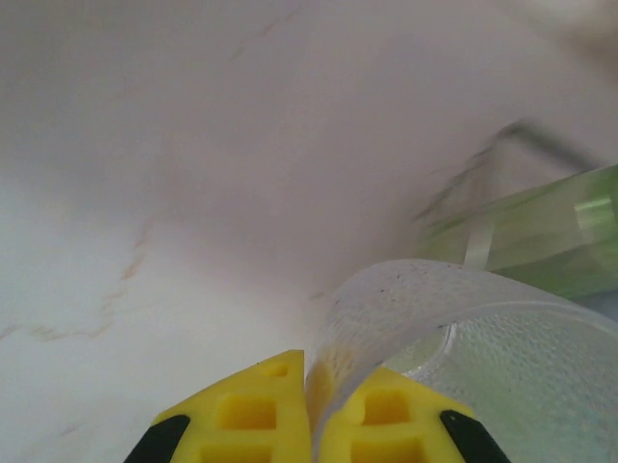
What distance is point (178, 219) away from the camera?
0.273 meters

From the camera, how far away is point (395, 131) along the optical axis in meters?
0.362

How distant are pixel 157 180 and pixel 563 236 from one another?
0.855 ft

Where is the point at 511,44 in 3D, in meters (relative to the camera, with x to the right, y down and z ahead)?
(0.248, -0.229, 0.462)

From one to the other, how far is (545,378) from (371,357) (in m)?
0.082

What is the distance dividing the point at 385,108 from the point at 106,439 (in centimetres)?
34.2

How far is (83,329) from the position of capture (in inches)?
9.23

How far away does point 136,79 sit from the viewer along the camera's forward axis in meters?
0.292

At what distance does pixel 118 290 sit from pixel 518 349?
23.0 cm

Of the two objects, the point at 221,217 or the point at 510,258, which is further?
the point at 221,217

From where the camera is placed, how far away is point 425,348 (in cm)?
13.5

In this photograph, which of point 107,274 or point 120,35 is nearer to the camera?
point 107,274

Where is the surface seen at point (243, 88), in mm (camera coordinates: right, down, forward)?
(-56, -121, 321)

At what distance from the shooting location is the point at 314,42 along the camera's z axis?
0.361 metres

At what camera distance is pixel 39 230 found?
0.242 m

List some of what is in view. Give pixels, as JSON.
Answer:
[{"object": "clear cup", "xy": [483, 338]}]

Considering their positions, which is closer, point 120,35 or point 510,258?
point 510,258

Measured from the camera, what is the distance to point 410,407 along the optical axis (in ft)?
0.214
